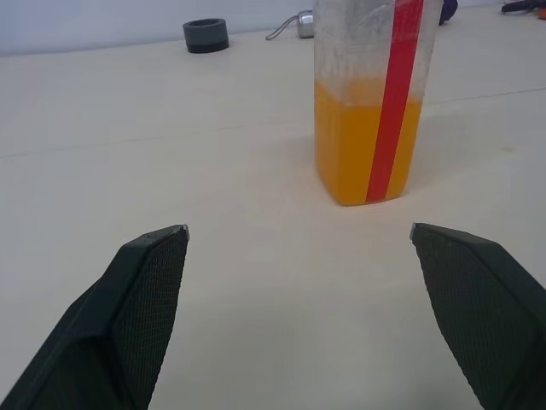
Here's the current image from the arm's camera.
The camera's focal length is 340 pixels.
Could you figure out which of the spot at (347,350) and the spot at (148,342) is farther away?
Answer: The spot at (347,350).
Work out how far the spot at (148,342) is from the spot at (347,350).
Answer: 7.8 centimeters.
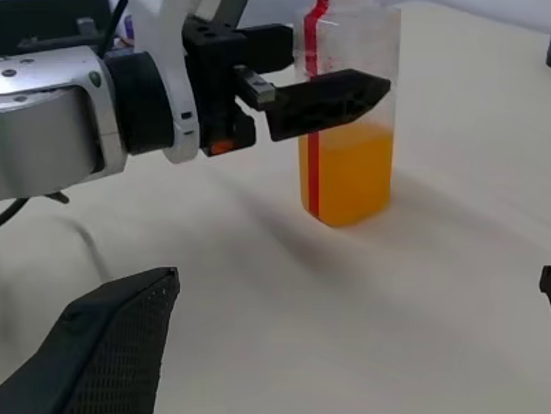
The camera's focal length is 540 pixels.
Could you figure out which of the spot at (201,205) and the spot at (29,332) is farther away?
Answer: The spot at (201,205).
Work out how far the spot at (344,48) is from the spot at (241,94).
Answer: 6.3 centimeters.
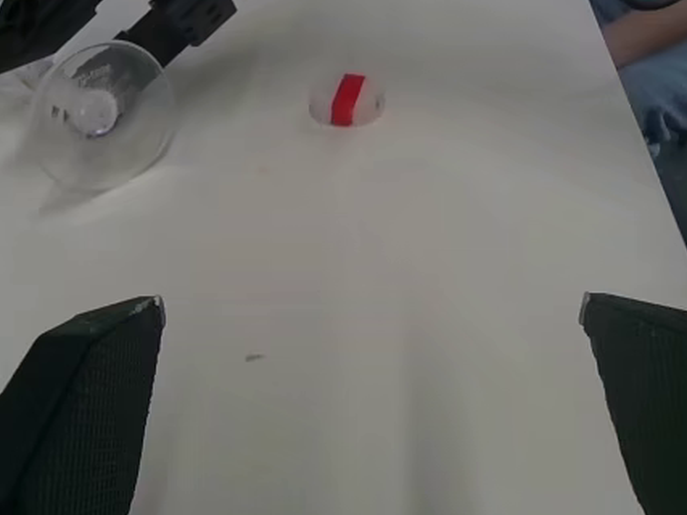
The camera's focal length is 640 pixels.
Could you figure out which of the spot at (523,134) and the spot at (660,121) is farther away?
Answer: The spot at (660,121).
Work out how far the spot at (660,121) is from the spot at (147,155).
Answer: 83.5 centimeters.
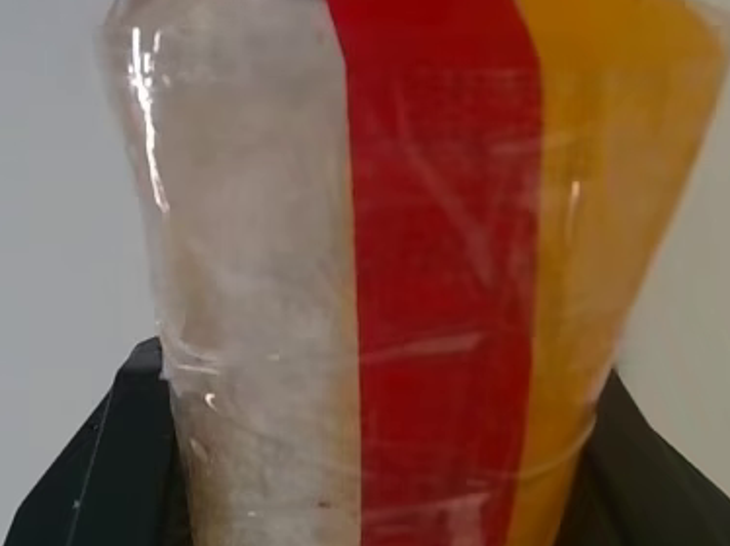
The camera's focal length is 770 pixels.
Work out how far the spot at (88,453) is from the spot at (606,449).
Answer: 4.4 centimeters.
